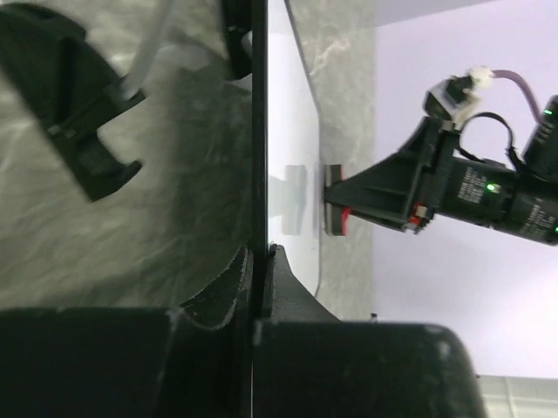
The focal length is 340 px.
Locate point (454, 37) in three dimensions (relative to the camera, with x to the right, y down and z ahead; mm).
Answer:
(402, -394, 767)

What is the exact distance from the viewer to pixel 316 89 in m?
0.420

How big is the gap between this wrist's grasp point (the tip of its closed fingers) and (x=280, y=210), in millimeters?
22

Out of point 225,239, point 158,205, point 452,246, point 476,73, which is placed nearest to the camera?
point 158,205

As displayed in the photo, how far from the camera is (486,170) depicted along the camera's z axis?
0.293 meters

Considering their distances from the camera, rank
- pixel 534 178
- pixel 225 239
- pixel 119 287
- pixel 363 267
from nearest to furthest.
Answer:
pixel 119 287 → pixel 225 239 → pixel 534 178 → pixel 363 267

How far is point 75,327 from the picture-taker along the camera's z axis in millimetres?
33

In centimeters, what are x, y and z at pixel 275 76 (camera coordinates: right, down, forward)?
(-0.1, -5.9, 14.8)

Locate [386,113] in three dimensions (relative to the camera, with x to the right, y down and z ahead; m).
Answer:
(0.265, -0.238, 0.827)

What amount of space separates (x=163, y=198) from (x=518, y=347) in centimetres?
80.9

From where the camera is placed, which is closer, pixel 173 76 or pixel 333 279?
pixel 173 76

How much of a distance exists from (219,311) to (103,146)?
100 millimetres

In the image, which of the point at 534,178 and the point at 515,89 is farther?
the point at 515,89

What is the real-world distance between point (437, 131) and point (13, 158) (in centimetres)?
30.1

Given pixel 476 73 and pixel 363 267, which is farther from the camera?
pixel 363 267

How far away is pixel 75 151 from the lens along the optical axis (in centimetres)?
13.2

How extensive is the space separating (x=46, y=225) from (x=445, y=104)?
0.342m

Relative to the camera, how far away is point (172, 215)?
0.198 m

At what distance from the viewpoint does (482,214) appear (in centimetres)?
29.5

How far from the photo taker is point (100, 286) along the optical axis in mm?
157

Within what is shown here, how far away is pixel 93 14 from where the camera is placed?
0.497 feet

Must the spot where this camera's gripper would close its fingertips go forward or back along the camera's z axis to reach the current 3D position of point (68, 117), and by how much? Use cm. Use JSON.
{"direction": "back", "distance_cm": 2.5}

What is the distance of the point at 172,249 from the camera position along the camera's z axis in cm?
19.9

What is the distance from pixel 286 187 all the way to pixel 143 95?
0.082 meters

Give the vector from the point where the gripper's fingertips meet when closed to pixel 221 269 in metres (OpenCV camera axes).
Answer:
(-0.034, 0.024, 0.093)

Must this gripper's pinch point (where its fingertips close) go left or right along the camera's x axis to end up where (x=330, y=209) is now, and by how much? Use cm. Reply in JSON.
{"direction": "right", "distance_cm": 5.8}

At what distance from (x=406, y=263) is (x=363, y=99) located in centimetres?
39.0
